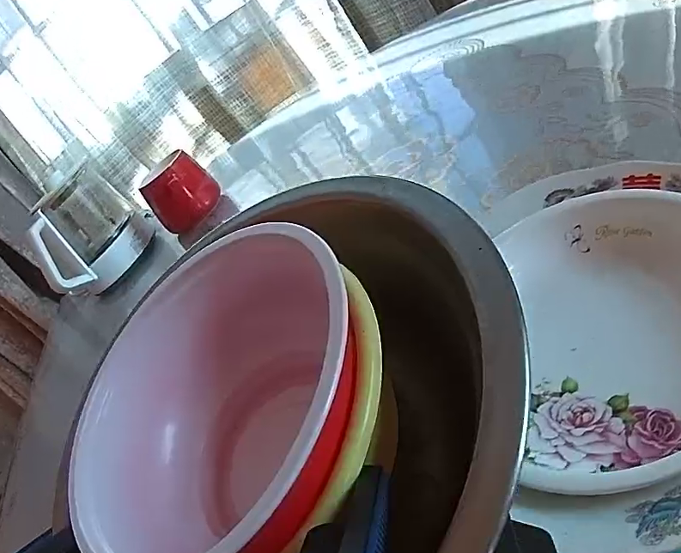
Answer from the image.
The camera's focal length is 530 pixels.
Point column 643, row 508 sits 5.1 inches from the camera.
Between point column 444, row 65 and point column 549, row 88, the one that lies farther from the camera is point column 444, row 65.
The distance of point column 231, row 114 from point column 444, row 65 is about 25.6 inches.
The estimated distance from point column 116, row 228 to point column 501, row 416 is 28.0 inches.
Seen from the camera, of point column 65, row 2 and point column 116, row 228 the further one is point column 65, row 2.
